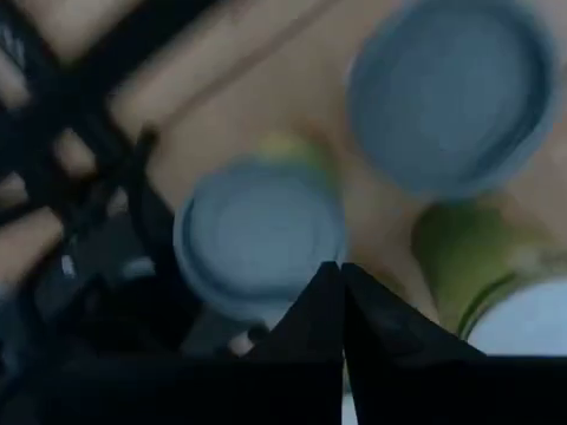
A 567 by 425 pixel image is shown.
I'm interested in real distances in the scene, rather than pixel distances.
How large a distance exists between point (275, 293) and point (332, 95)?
0.111 metres

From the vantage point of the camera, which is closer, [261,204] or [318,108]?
[261,204]

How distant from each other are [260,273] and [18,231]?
0.256m

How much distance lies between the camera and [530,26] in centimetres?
11.1

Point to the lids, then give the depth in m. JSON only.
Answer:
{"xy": [260, 236], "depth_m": 0.148}

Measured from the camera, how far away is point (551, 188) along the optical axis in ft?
0.812

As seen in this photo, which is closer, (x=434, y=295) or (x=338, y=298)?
(x=338, y=298)

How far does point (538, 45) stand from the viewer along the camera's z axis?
11.2 centimetres

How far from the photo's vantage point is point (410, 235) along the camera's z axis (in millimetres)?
227

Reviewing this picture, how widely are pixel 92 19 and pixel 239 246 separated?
0.650ft

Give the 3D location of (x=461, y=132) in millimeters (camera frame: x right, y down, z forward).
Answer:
(60, -27, 125)

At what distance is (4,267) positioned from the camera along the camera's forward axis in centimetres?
32.8

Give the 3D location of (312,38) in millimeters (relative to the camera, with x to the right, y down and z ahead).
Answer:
(15, -88, 194)

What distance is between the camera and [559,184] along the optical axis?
0.246 metres

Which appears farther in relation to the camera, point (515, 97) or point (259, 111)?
point (259, 111)

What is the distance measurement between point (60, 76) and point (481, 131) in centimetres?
25.9

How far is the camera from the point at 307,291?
0.084 m

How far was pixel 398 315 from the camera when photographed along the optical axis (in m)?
0.070
